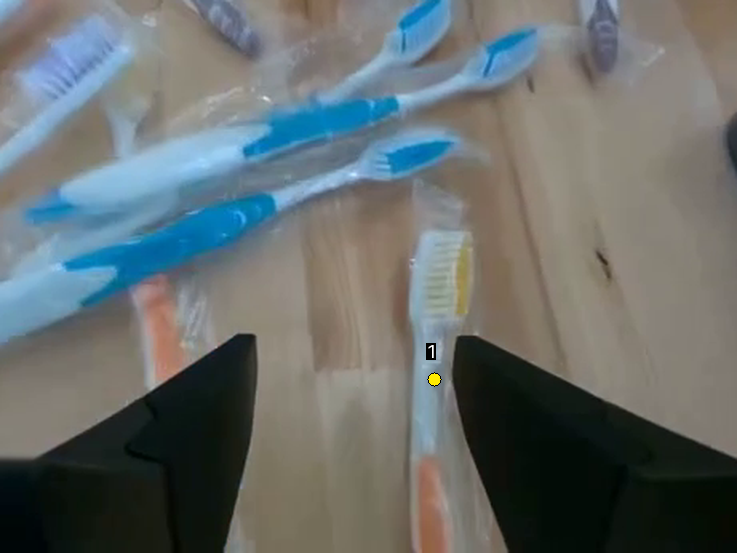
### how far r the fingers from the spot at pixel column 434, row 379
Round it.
5cm

